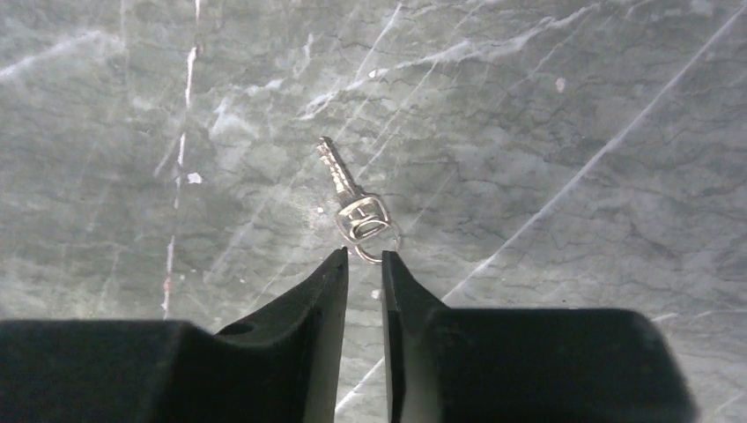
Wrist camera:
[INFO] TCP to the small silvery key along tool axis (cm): 3.7
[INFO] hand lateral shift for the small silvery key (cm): left by 0.4
